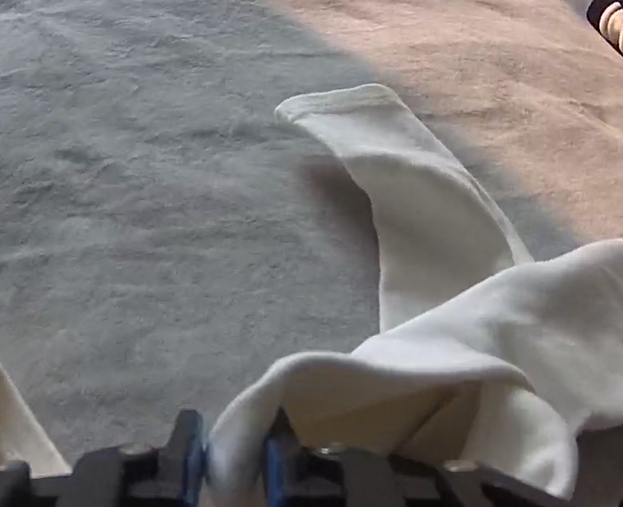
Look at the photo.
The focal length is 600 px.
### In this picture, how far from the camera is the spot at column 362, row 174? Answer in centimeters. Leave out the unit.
25.2

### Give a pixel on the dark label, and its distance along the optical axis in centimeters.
no dark label in this image

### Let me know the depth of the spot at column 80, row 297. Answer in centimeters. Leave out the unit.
20.5

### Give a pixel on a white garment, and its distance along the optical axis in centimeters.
column 515, row 325, 20.1 cm

